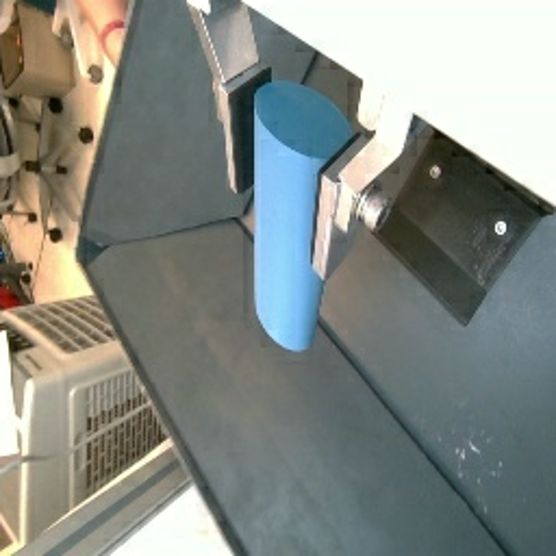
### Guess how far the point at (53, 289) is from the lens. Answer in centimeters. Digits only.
230

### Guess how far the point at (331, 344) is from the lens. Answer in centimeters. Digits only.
44

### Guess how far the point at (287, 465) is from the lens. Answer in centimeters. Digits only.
39

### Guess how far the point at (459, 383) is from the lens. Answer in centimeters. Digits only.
37

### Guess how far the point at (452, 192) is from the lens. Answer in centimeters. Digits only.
35

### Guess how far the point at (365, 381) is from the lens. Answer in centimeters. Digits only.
43

